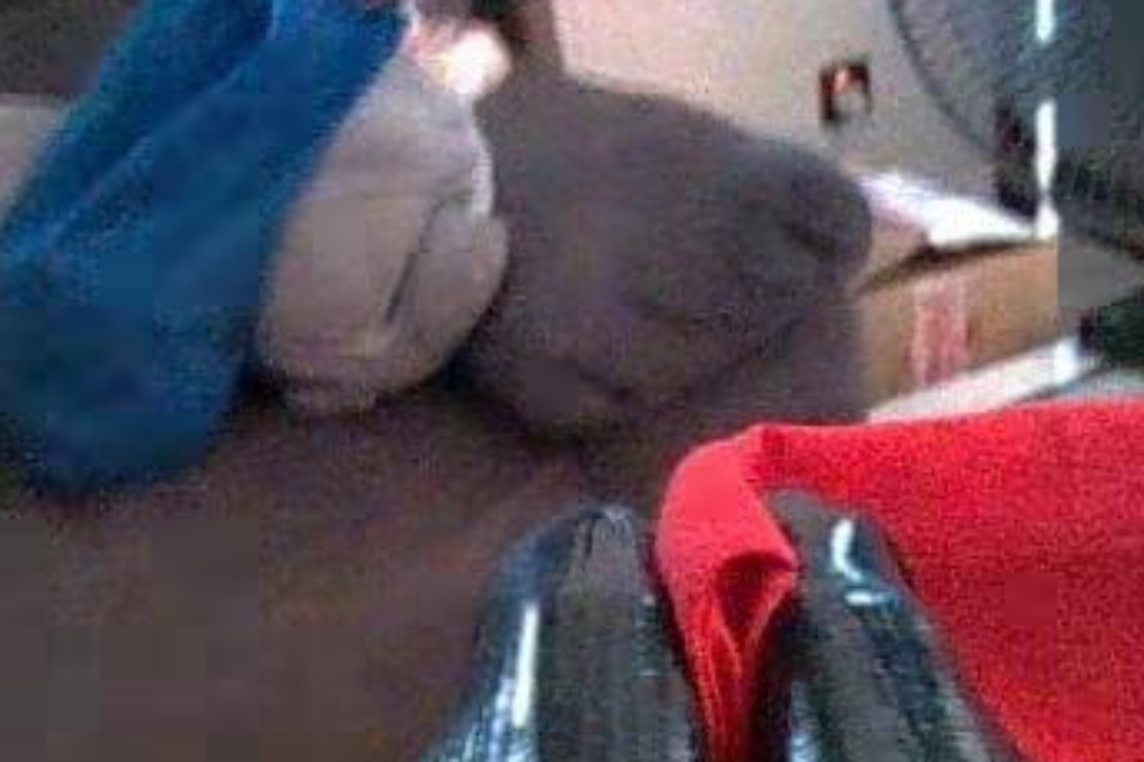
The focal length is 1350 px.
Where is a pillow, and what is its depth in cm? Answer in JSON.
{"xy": [680, 234], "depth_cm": 78.7}
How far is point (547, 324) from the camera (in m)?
0.786
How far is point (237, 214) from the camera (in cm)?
78.2
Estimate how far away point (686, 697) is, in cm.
6.8
